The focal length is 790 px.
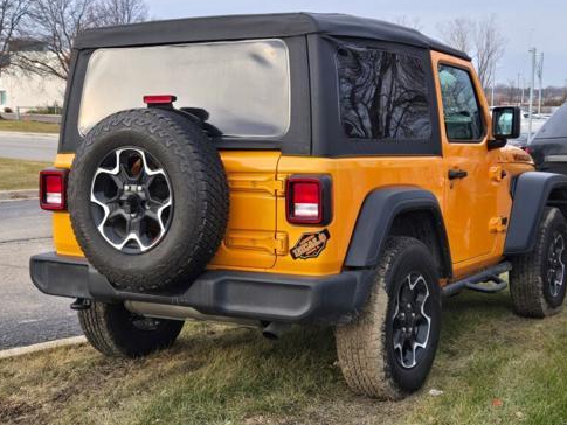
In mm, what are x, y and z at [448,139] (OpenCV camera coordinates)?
(986, -437, 4764)

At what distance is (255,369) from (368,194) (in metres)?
1.34

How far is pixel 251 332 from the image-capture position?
18.1 feet

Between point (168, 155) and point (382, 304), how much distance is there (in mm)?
1288

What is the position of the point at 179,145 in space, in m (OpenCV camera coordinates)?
(-0.45, -0.29, 3.46)

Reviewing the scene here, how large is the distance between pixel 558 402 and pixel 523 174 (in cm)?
237

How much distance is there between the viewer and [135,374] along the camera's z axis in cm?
461

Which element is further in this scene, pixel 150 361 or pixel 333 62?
pixel 150 361

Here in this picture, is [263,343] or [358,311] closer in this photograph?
[358,311]

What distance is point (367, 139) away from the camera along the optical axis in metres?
3.95

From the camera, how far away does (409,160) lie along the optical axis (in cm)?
425

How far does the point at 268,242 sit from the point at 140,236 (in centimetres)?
58

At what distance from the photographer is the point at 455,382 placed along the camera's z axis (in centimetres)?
440

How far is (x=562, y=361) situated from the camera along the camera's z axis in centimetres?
464

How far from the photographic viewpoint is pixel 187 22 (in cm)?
401

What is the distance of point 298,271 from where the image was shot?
3.63m

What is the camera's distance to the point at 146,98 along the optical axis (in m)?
3.77

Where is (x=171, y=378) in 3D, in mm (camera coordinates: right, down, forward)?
(-636, 943, 4464)

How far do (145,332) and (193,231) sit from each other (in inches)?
66.6

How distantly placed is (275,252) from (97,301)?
3.95 ft
